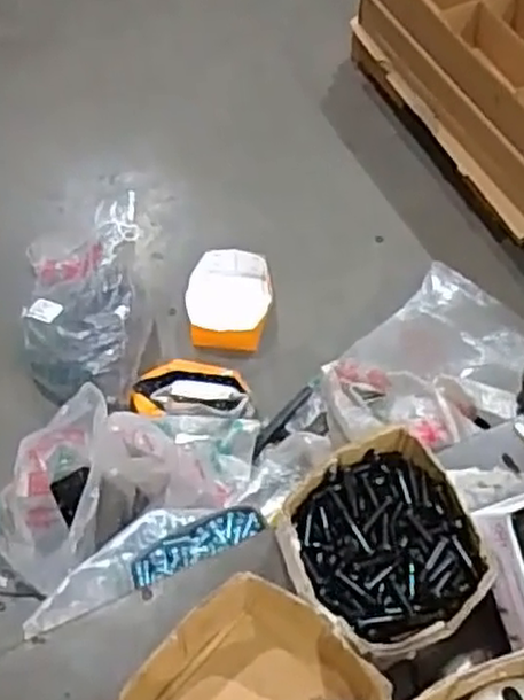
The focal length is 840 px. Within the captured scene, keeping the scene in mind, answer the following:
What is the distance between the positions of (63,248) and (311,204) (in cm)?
53.9

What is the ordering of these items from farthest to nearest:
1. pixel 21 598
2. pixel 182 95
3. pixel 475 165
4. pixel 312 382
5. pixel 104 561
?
pixel 182 95 → pixel 475 165 → pixel 312 382 → pixel 21 598 → pixel 104 561

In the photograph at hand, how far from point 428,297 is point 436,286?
0.023m

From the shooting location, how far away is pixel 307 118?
1.896 metres

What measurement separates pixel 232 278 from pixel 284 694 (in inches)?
42.29

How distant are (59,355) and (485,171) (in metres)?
0.917

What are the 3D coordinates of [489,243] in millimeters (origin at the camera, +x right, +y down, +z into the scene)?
(468, -224, 1745)

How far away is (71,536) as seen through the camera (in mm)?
1209

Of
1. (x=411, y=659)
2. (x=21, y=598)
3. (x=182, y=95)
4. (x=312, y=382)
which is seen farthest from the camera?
(x=182, y=95)

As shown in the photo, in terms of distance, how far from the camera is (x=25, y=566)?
3.822 feet

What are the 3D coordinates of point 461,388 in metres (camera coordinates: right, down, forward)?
(0.298, 0.054, 1.277)

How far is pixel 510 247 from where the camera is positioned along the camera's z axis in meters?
1.700

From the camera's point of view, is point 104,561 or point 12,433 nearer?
point 104,561

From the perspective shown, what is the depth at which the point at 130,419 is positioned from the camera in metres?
1.305

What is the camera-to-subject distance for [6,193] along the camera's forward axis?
181.4 cm

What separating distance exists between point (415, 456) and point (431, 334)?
73.9 cm

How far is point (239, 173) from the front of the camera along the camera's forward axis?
71.66 inches

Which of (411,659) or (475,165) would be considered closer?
(411,659)

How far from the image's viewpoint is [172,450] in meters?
1.311

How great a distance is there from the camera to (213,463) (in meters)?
1.392

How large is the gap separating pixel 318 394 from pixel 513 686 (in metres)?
0.940

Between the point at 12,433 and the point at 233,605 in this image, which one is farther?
the point at 12,433

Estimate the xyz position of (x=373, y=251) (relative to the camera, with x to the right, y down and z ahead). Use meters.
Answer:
(0.227, -0.207, 1.732)
